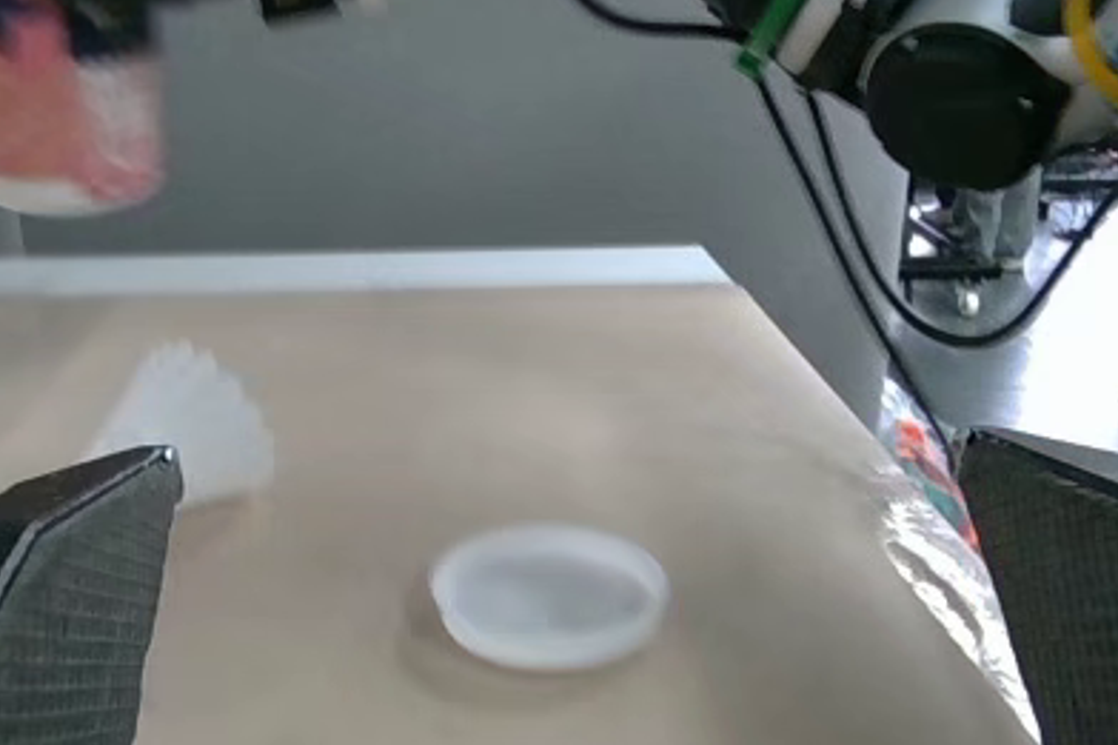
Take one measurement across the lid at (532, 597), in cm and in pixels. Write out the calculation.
Physical size ≈ 7.1 cm
Edges: (432, 597), (668, 597)
Size in pixels = 668 − 432 = 236 px
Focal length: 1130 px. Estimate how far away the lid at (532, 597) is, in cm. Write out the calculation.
Depth = focal length × physical size ÷ size in pixels = 1130 × 7.1 ÷ 236 = 34.0 cm
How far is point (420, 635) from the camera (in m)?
0.32
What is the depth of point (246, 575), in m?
0.35
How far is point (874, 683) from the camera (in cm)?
29.6
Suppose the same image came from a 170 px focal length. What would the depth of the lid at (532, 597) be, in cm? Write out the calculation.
Depth = focal length × physical size ÷ size in pixels = 170 × 7.1 ÷ 236 = 5.1 cm
